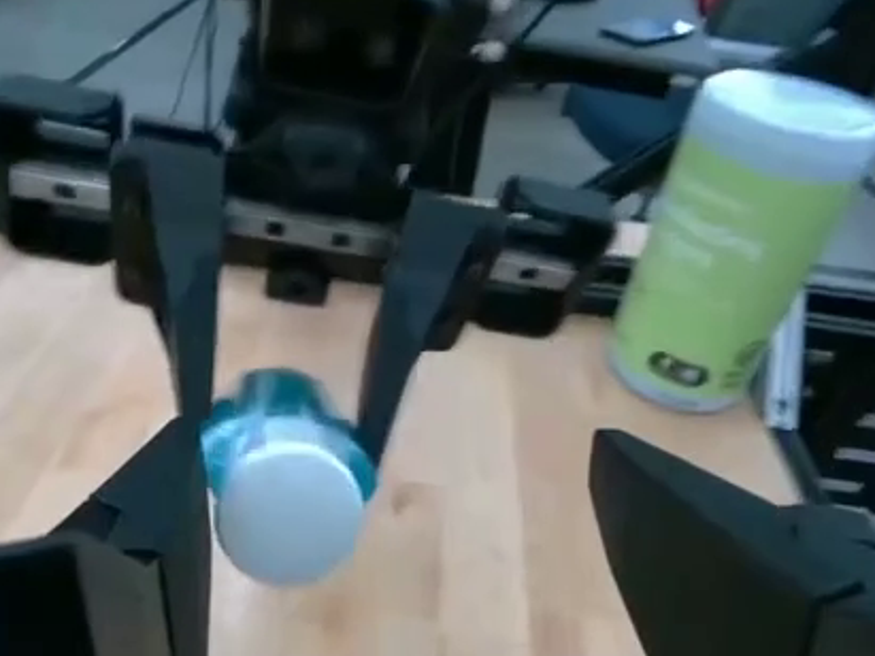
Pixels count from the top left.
<question>What's the actual width across the disinfecting wipes canister at <782, 137>?
1. 2.2 cm
2. 21.3 cm
3. 10.1 cm
4. 4.7 cm</question>
<answer>3. 10.1 cm</answer>
<question>Work out how far the disinfecting wipes canister at <782, 137> is from the camera's viewpoint.
1. 175.6 cm
2. 106.0 cm
3. 38.6 cm
4. 64.0 cm</question>
<answer>3. 38.6 cm</answer>
<question>how long is the thing, the disinfecting wipes canister at <782, 137>
1. 23.0 cm
2. 70.3 cm
3. 40.2 cm</question>
<answer>1. 23.0 cm</answer>
